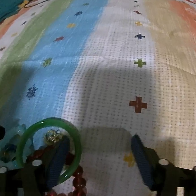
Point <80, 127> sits 12.9 cm from the camera.
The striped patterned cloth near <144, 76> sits 14.6 cm from the camera.
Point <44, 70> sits 17.6 cm from the camera.
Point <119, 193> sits 9.2 cm from the camera.
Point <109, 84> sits 14.7 cm from the camera.
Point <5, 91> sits 17.5 cm from the camera.
